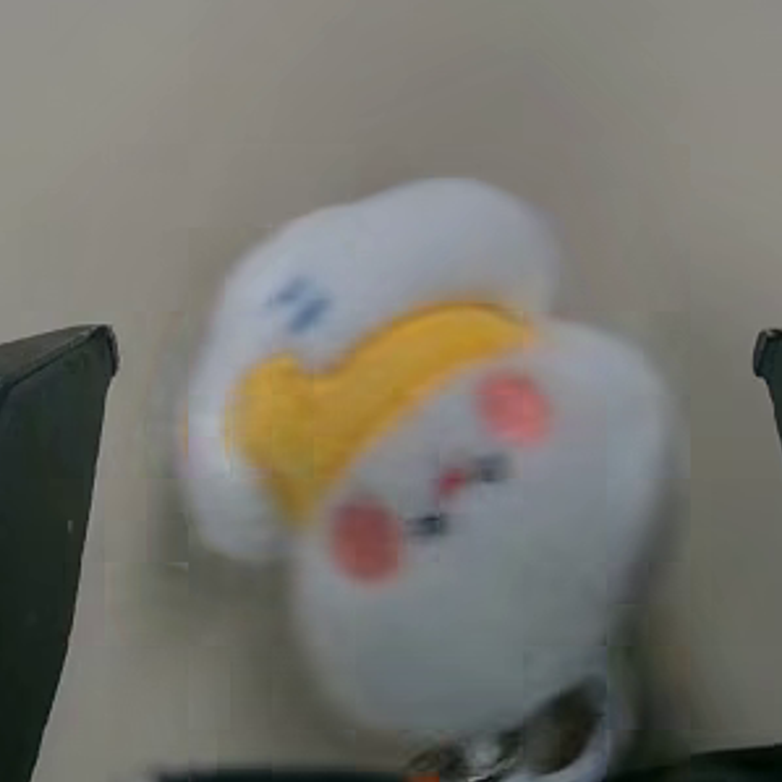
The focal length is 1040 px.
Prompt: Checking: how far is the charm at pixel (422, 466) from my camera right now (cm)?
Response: 10.8

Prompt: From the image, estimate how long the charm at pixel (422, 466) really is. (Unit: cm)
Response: 7.2

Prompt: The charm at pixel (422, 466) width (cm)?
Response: 5.1

